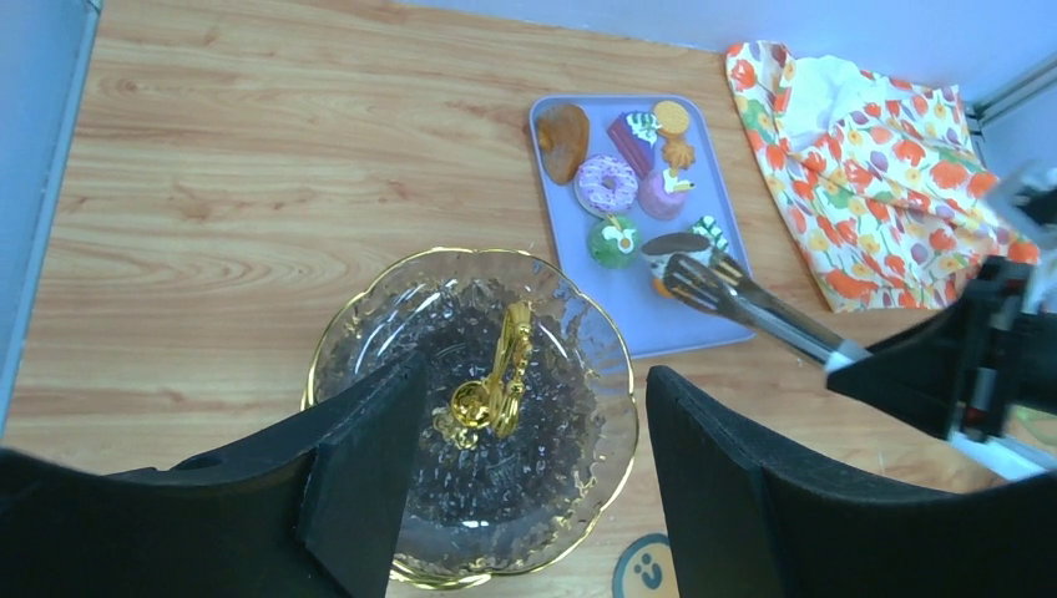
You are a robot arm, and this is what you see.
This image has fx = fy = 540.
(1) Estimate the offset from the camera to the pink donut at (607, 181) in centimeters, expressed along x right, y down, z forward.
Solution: 7.4, -13.2, 57.5
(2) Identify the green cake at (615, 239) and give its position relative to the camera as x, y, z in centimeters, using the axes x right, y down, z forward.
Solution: 7.8, -6.5, 54.3
